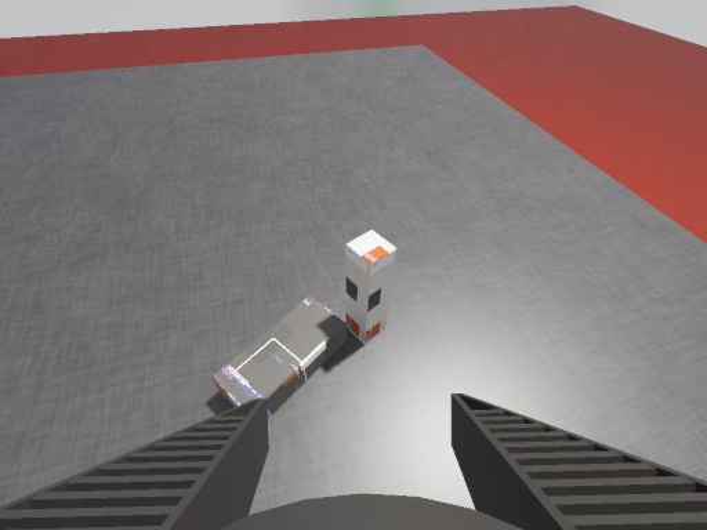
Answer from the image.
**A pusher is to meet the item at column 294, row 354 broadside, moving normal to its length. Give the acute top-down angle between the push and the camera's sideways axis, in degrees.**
39

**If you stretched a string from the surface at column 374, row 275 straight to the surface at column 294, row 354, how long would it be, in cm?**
8.5

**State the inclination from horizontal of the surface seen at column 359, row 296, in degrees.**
90

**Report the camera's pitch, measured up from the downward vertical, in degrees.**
44

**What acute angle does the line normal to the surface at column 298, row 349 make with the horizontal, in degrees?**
90

